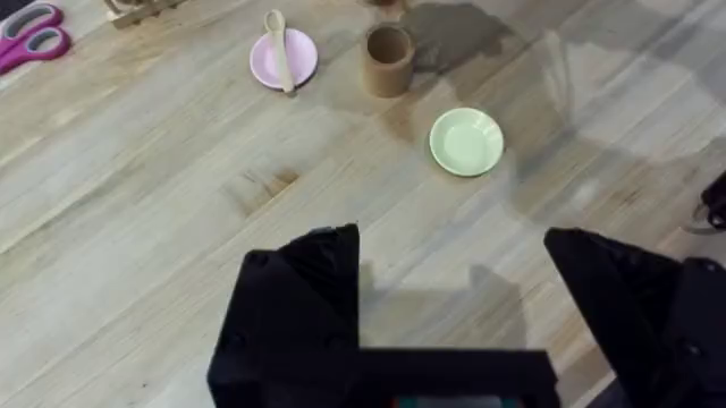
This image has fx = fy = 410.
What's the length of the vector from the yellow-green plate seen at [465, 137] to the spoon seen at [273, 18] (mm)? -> 276 millimetres
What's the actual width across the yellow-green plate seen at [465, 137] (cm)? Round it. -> 8 centimetres
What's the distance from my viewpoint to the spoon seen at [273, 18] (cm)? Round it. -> 51 centimetres
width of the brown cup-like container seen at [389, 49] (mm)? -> 50 millimetres
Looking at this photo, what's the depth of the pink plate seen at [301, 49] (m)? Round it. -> 0.49 metres
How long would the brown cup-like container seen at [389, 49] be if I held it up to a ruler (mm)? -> 75 millimetres
